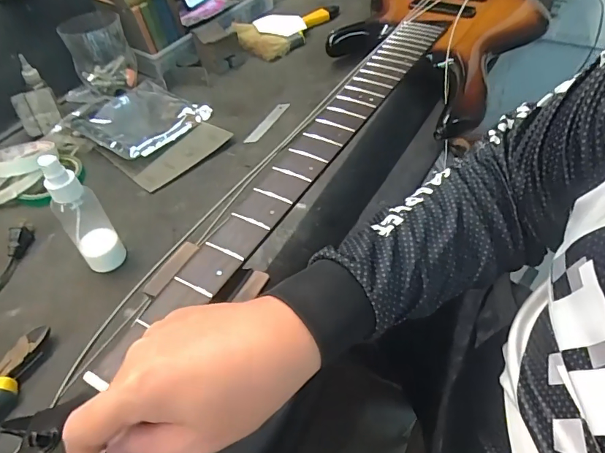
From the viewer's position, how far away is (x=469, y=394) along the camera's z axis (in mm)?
473

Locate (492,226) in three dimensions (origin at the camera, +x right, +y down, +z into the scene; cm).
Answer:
(15.2, 0.0, 34.3)

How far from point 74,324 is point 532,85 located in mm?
1389

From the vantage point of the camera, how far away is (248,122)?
63.2 cm

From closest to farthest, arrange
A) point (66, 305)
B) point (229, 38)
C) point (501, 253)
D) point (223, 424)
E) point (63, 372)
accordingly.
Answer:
point (223, 424) → point (501, 253) → point (63, 372) → point (66, 305) → point (229, 38)

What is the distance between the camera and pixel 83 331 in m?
0.42

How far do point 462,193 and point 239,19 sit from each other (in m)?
0.63

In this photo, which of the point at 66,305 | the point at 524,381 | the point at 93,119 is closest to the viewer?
the point at 524,381

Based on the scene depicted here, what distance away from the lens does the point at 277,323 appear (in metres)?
0.27

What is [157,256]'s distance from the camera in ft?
1.54

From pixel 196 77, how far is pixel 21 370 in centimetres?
49.5

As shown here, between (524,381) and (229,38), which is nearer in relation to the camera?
(524,381)

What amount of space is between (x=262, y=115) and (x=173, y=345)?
45.5 cm

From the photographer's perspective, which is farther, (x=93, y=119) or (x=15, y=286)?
(x=93, y=119)

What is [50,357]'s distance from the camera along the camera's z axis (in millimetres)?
400

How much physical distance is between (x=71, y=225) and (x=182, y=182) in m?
0.15

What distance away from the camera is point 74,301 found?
44.0cm

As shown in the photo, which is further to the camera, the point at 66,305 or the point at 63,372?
the point at 66,305

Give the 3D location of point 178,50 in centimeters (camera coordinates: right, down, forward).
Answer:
(-20.2, -28.8, 70.3)

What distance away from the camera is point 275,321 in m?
0.27

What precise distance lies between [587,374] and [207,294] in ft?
0.86

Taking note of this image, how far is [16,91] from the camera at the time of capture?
619mm

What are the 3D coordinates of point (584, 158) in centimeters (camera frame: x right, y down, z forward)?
(18.5, -4.5, 28.3)
